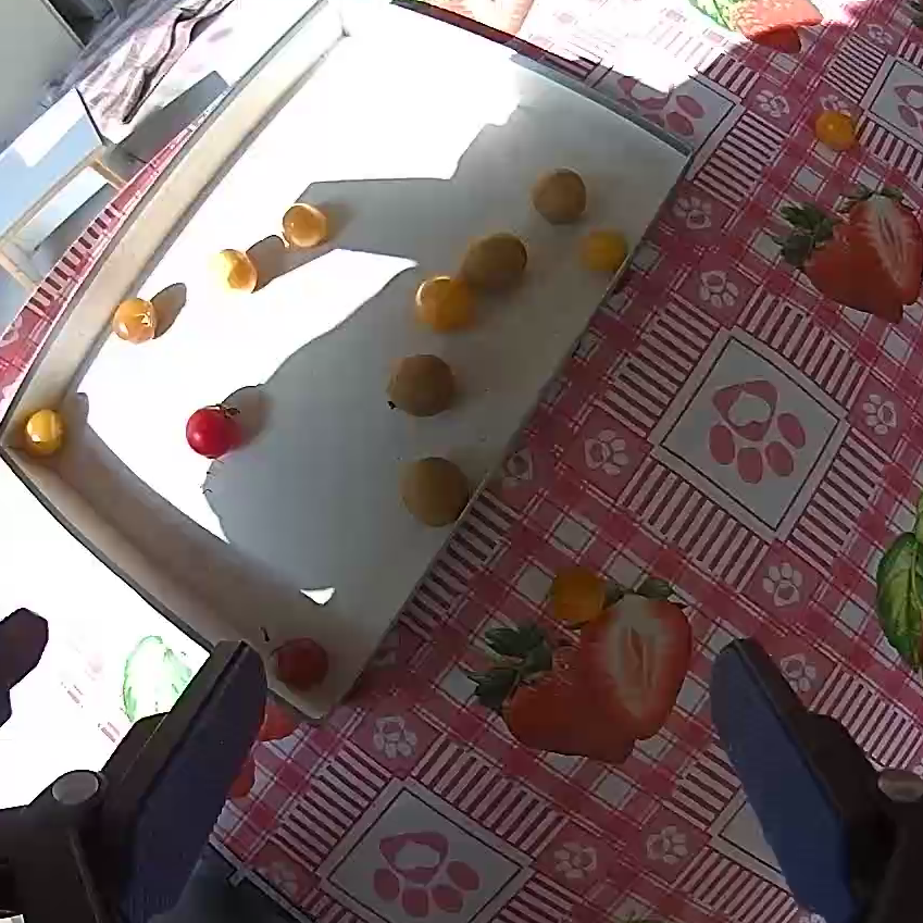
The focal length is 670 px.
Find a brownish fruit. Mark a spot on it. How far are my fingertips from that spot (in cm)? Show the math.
Where the fingertips would meet: at (491, 658), depth ≈ 12.9 cm
Brownish fruit: at (421, 386), depth ≈ 25.9 cm
Forward = object depth − fingertip depth = 25.9 − 12.9 = 13.0 cm
Right of the fingertips ≈ -2.6 cm
Down from the fingertips ≈ -7.1 cm
Distance = √(forward² + right² + down²) = √(13.0² + (-2.6)² + (-7.1)²) = 15.0 cm
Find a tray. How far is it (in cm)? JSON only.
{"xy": [390, 116], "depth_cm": 29.5}
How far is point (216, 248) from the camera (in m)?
0.290
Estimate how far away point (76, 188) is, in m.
0.834
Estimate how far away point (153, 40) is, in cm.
95.8
